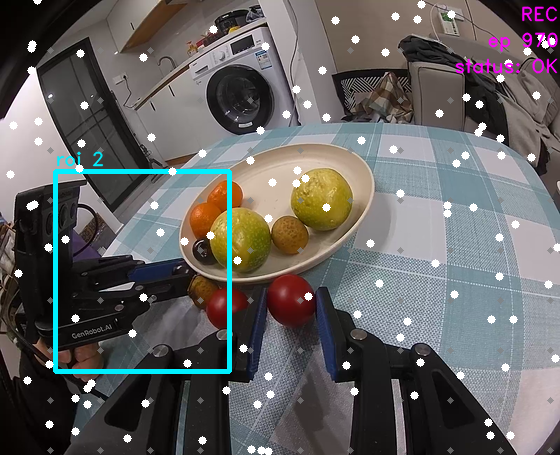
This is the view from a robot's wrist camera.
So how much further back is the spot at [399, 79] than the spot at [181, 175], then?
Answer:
approximately 60.3cm
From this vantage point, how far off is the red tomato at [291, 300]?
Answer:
approximately 11.9cm
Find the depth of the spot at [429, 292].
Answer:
approximately 12.7cm
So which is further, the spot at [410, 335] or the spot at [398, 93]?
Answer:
the spot at [398, 93]
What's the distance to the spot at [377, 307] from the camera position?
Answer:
approximately 13.5cm
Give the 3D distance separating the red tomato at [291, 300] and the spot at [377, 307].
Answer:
approximately 6.3cm
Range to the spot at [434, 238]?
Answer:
approximately 15.4cm
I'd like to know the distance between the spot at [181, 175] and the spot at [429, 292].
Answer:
approximately 51.2cm
